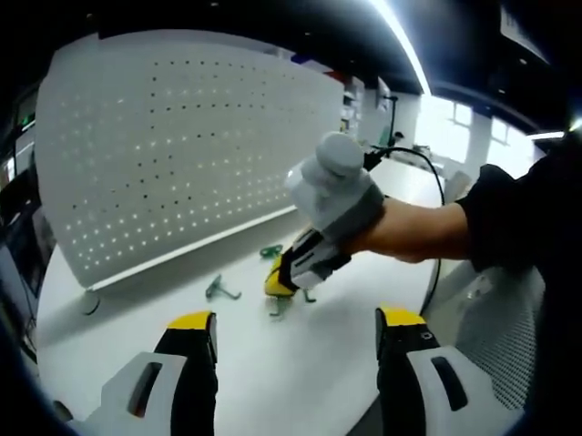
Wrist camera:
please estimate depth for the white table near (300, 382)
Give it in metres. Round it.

0.15

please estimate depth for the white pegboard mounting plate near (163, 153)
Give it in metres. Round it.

0.24

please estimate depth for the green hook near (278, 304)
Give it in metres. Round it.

0.25

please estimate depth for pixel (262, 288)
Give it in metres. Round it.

0.27

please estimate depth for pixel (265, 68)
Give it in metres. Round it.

0.29

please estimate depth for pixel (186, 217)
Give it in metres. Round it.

0.31

